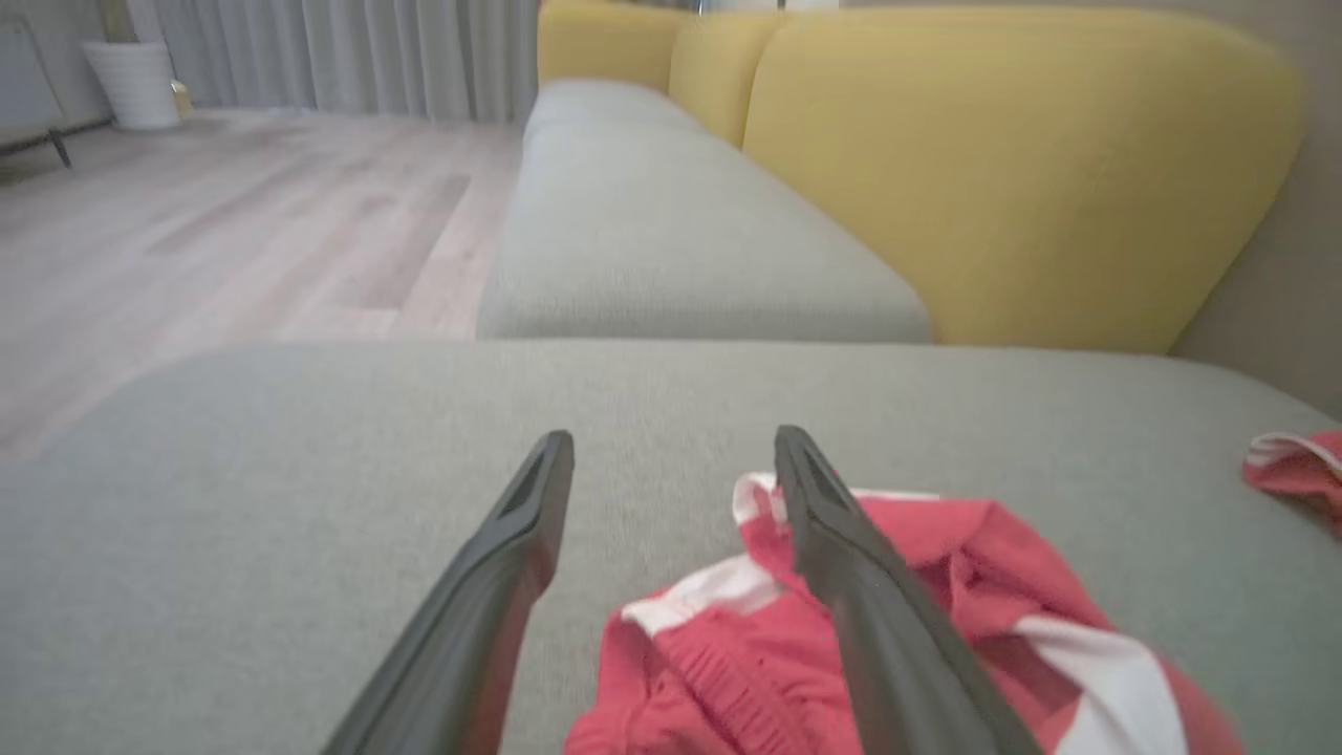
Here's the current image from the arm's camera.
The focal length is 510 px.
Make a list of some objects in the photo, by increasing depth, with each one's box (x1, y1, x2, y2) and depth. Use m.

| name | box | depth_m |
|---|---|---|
| red and white garment | [565, 474, 1241, 755] | 0.153 |
| white plant pot | [83, 42, 181, 130] | 2.194 |
| gray curtain | [156, 0, 538, 122] | 3.018 |

